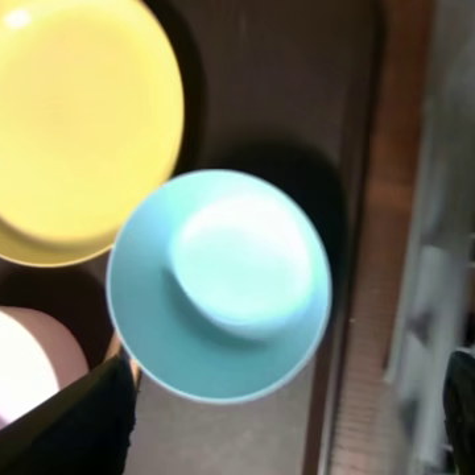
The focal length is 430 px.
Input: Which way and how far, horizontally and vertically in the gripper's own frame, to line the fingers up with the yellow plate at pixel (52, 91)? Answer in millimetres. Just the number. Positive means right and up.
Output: [-152, 41]
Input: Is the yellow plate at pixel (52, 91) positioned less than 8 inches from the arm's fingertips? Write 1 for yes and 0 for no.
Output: 0
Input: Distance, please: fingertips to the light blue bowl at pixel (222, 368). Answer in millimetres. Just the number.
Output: 155
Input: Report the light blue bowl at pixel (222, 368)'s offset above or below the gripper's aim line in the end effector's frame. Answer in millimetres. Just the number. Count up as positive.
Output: -97
